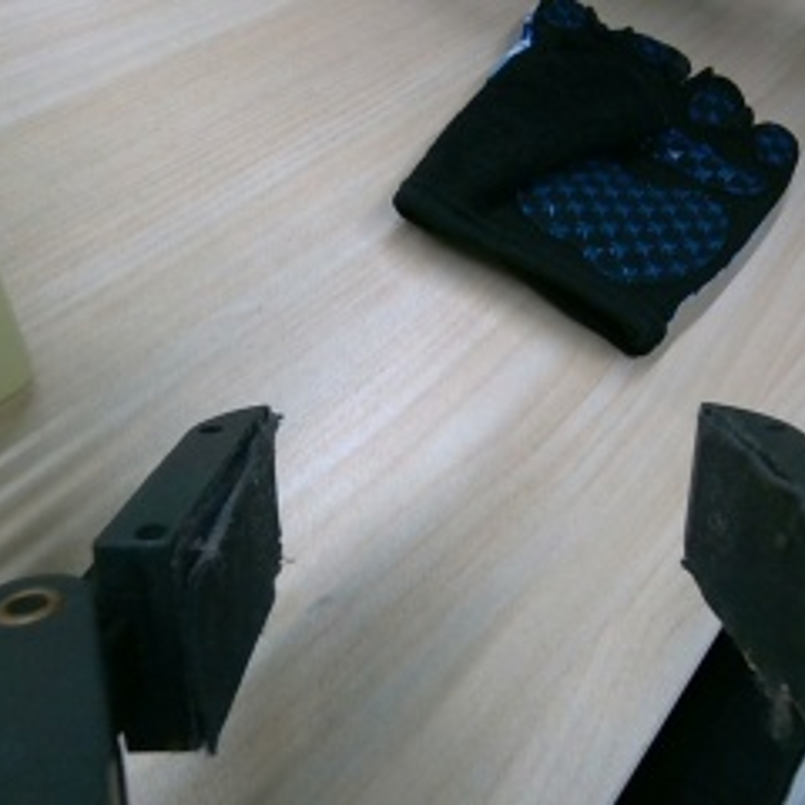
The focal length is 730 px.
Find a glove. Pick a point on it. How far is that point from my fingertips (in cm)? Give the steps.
Where the fingertips would meet: pixel (491, 451), depth ≈ 11.4 cm
Glove: pixel (605, 172), depth ≈ 19.4 cm
Forward = object depth − fingertip depth = 19.4 − 11.4 = 8.0 cm
Right of the fingertips ≈ 3.7 cm
Down from the fingertips ≈ -6.9 cm
Distance = √(forward² + right² + down²) = √(8.0² + 3.7² + (-6.9)²) = 11.2 cm
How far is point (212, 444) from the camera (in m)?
0.09
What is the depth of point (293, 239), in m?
0.17
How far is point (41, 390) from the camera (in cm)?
13.8
